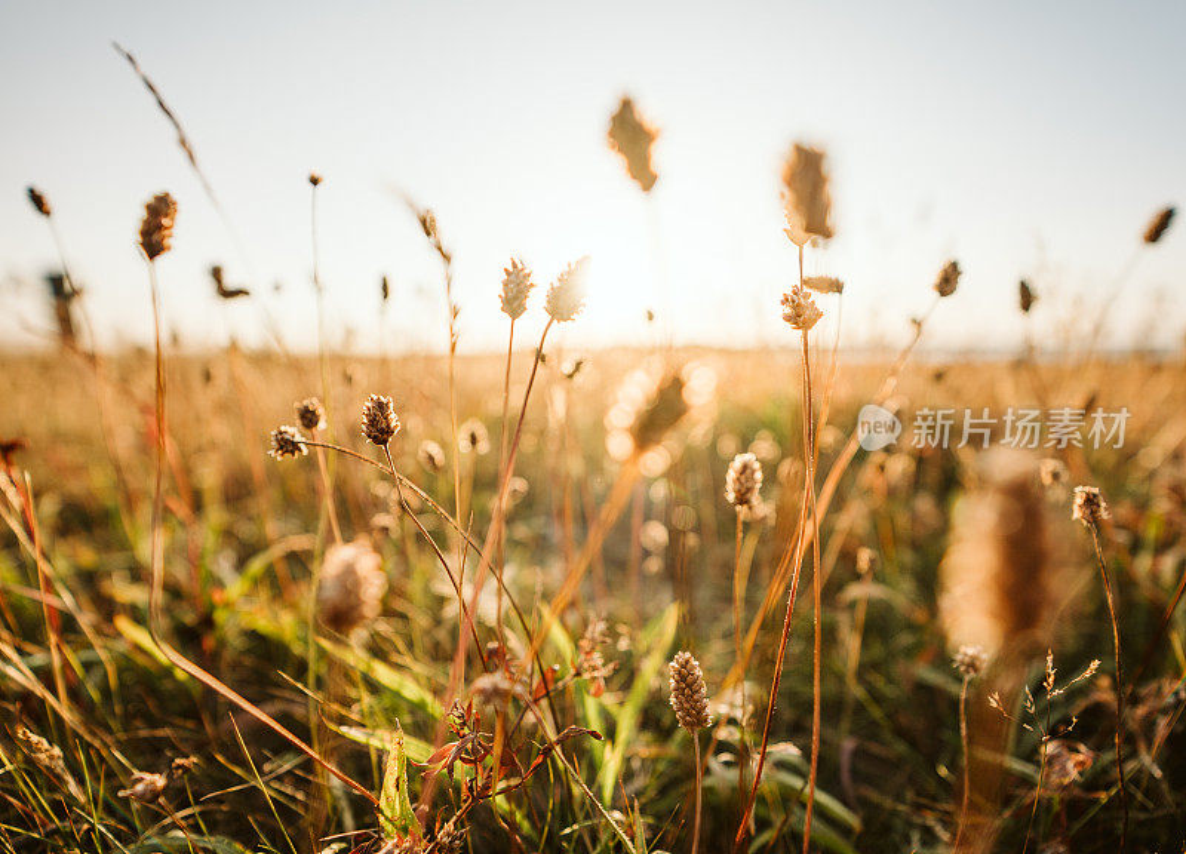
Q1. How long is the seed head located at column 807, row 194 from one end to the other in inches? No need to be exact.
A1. 1 inch

